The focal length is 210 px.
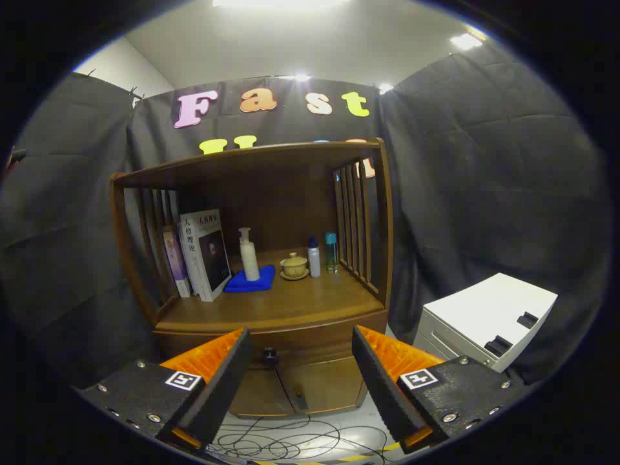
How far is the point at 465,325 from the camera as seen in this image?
40.7 centimetres

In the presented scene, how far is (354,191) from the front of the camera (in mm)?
518

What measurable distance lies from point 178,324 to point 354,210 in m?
0.54

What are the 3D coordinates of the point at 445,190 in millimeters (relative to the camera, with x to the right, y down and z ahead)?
(738, -269, 955)

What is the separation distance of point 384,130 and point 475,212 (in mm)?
941

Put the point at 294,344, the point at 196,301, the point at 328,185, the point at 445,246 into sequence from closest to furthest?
1. the point at 294,344
2. the point at 196,301
3. the point at 328,185
4. the point at 445,246

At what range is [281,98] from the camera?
1.22 meters

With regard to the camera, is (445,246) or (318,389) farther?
(445,246)

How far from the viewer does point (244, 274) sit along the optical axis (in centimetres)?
62.9

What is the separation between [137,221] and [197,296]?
65.8 cm

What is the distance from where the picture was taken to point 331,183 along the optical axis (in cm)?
70.4

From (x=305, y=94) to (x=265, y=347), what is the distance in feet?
5.57

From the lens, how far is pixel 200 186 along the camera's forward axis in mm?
637

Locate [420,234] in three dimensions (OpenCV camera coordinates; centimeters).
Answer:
(65.1, 0.5, 112.4)

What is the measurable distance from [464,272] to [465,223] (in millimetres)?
282

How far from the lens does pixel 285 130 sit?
1243 mm

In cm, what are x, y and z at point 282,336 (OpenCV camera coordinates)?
(-5.1, 23.0, 36.2)

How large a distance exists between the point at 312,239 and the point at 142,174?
1.585 ft

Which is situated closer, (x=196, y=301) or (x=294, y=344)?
(x=294, y=344)

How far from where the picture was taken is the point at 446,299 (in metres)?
0.58

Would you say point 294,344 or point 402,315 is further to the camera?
point 402,315

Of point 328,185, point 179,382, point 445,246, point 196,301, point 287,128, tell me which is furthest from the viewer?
point 287,128

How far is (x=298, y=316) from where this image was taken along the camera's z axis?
16.08 inches
